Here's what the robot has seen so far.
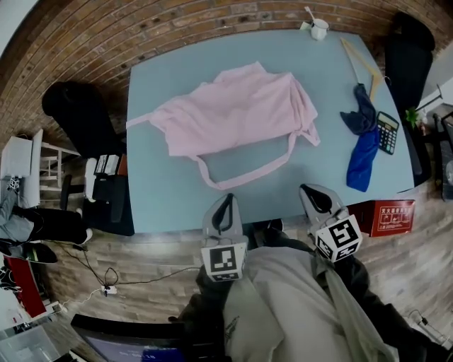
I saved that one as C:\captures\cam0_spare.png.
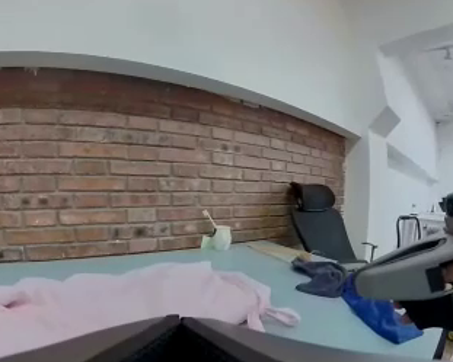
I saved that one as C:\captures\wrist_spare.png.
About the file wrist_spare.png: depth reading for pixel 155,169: 799 millimetres
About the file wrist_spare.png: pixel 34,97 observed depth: 551 millimetres
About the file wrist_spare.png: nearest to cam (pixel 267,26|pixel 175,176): pixel 175,176
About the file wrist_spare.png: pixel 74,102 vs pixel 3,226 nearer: pixel 3,226
